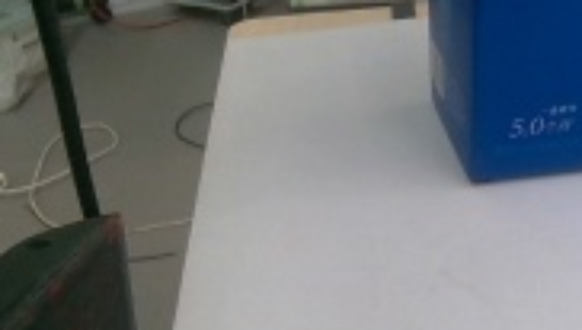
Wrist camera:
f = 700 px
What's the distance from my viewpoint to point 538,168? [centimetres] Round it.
Estimated at 33 centimetres.
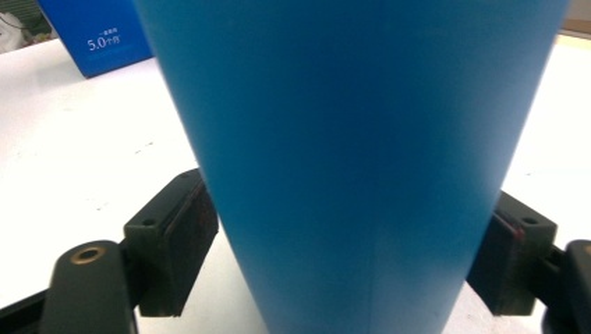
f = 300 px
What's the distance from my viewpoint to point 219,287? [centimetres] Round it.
Estimated at 13 centimetres.
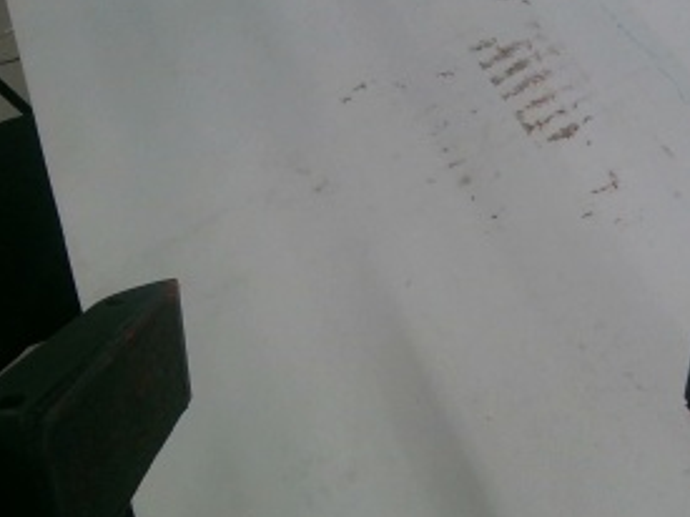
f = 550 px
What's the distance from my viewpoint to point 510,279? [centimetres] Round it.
Estimated at 29 centimetres.
